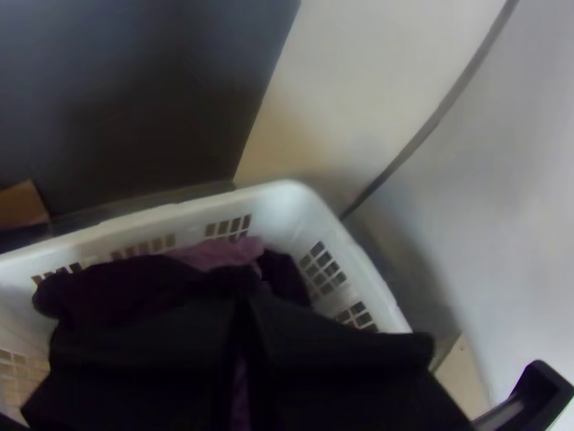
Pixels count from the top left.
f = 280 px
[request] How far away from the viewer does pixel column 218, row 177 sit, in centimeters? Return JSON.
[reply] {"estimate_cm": 135.5}
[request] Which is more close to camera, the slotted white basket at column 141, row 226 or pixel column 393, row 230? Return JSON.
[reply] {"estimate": "slotted white basket at column 141, row 226"}
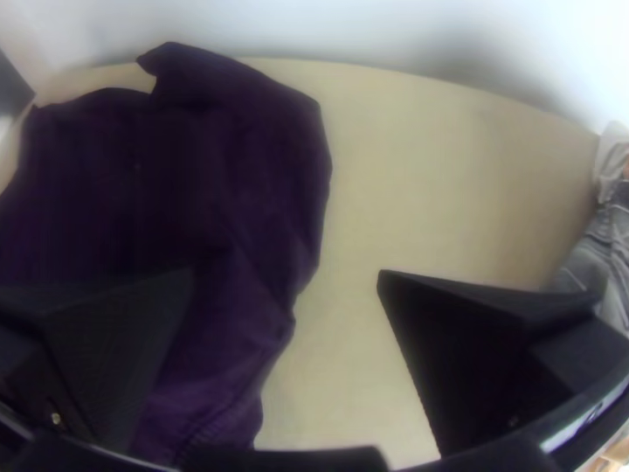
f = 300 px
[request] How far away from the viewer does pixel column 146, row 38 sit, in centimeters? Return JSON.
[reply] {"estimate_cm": 45.2}
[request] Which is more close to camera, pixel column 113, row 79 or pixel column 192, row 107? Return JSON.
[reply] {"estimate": "pixel column 192, row 107"}
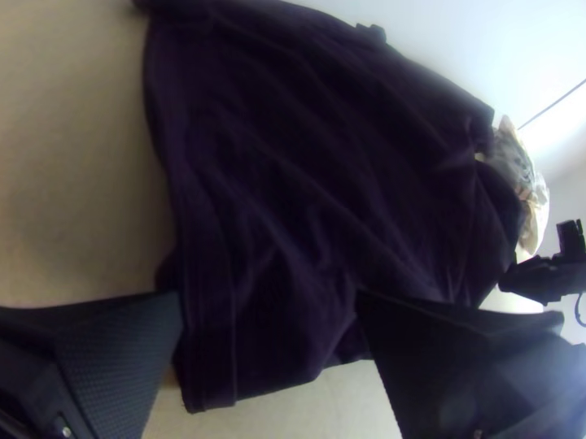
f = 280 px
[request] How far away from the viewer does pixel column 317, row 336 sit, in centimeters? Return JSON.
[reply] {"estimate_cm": 13.6}
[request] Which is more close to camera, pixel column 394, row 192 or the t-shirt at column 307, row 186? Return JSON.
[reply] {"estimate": "t-shirt at column 307, row 186"}
